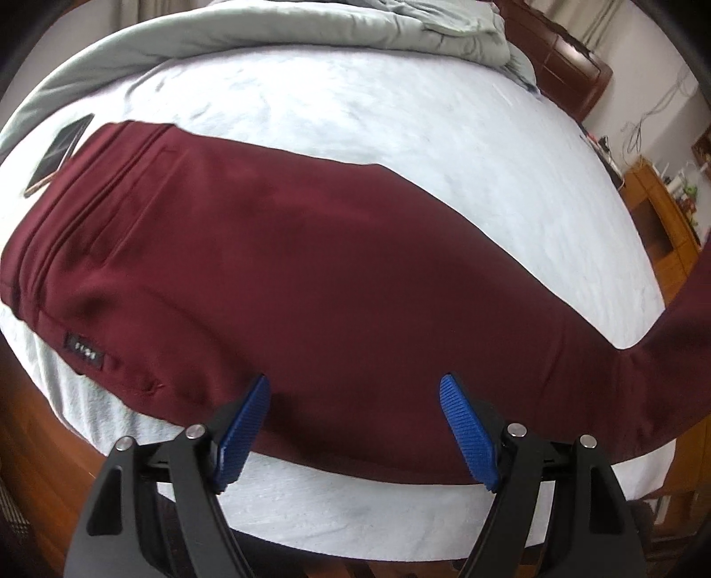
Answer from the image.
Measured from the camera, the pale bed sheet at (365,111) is 30.8 centimetres away.
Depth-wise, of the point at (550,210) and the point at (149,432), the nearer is the point at (149,432).
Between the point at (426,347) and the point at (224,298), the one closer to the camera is the point at (224,298).
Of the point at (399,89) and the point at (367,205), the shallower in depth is the point at (367,205).
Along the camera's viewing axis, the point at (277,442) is 14.5 centimetres out.
